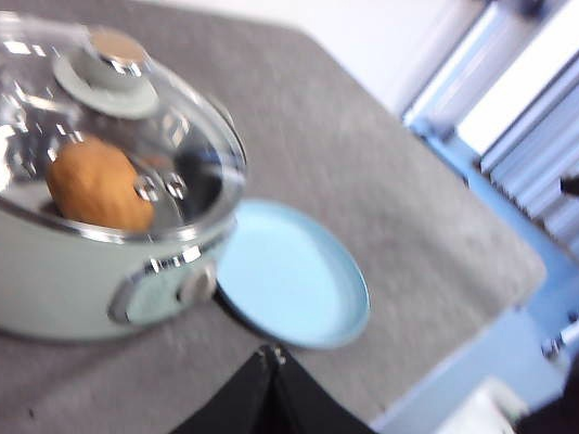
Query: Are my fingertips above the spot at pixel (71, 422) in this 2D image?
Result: Yes
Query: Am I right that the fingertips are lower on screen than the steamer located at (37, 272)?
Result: Yes
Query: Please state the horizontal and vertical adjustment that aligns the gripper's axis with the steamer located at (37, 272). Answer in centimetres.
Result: 14.1 cm left, then 3.9 cm down
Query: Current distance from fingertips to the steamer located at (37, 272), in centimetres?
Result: About 21.8 cm
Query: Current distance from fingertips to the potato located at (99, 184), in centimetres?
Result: About 27.7 cm
